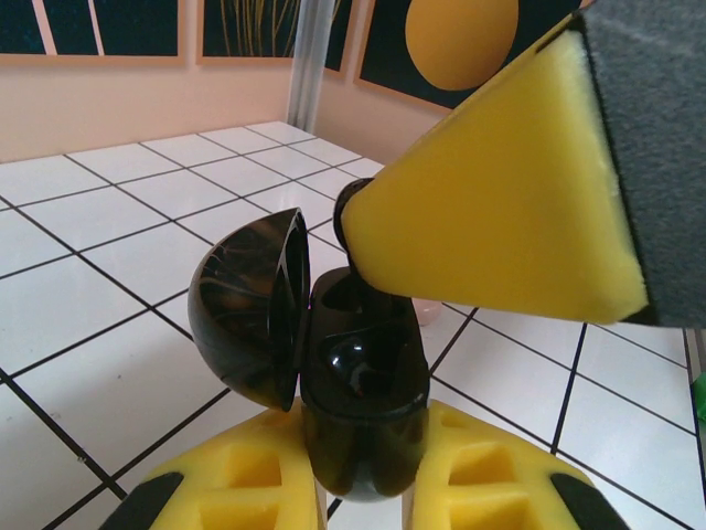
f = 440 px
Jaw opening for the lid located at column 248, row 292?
approximately 2.0 centimetres
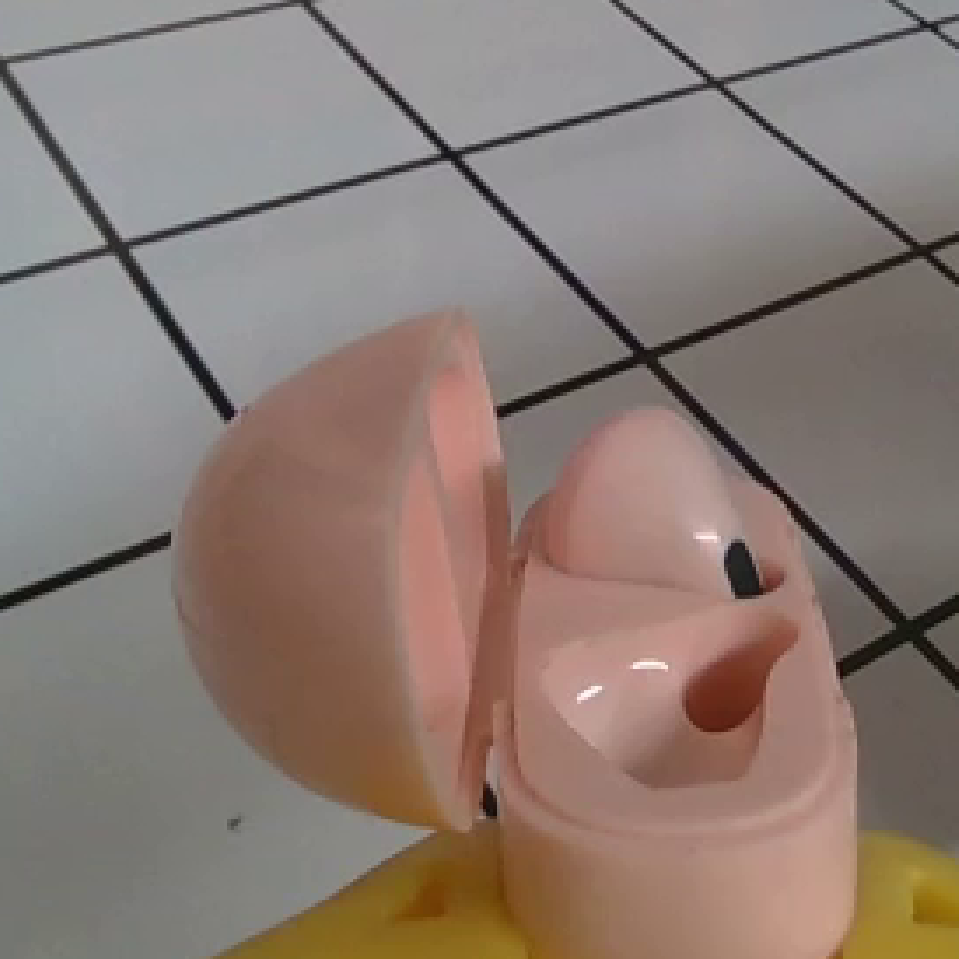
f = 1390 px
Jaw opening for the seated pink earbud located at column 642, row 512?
approximately 1.3 centimetres
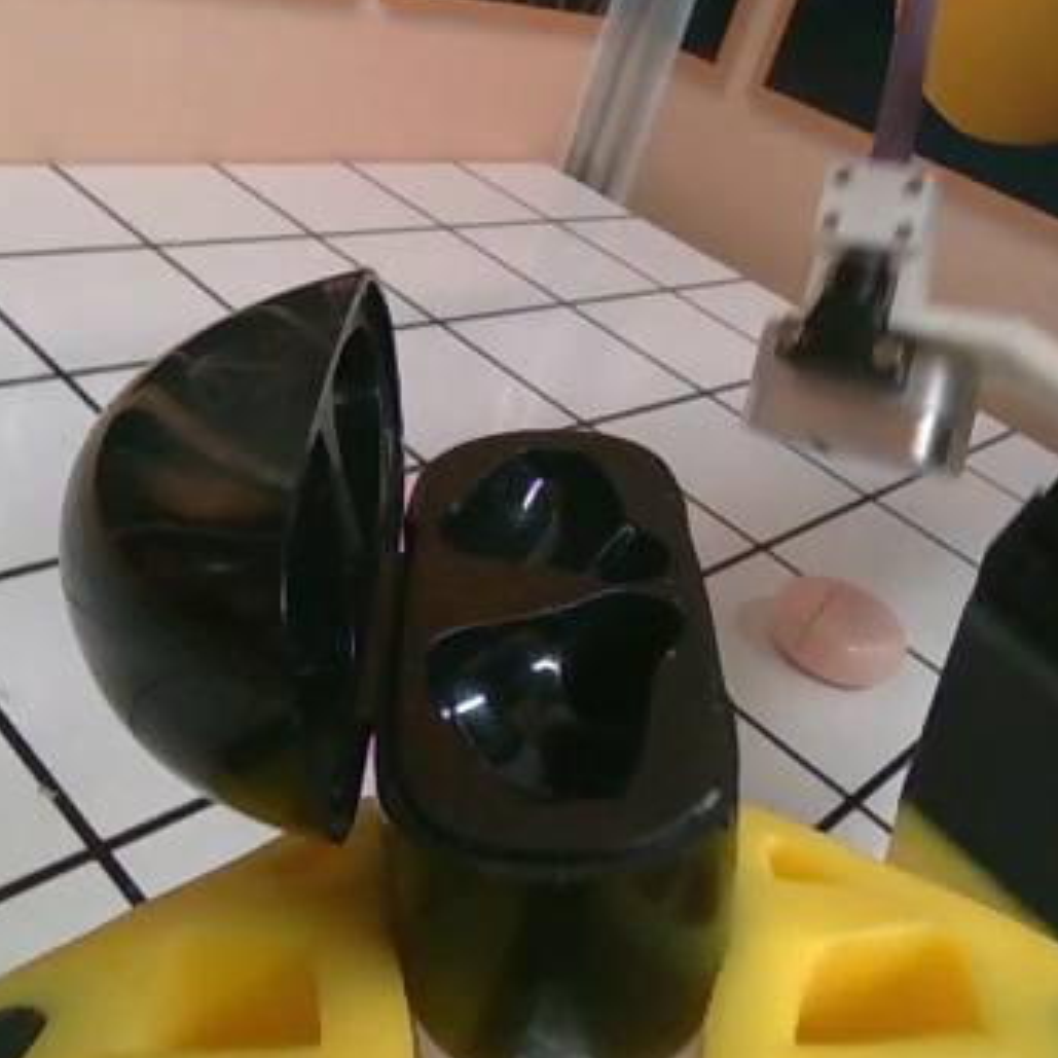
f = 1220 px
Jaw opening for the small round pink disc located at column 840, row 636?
approximately 4.7 centimetres
